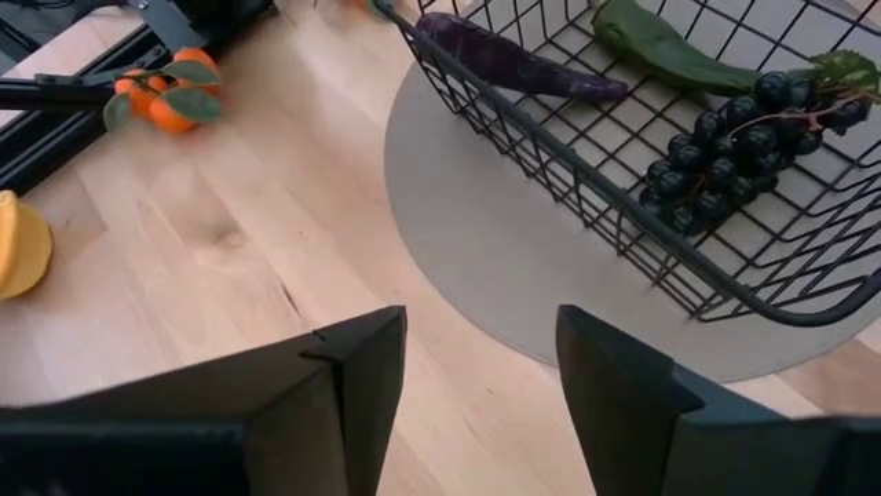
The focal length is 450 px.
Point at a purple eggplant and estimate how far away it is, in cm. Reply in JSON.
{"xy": [493, 57], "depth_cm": 29.5}
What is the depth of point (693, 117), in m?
0.323
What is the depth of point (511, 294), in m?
0.303
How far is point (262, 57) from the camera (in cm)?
44.2
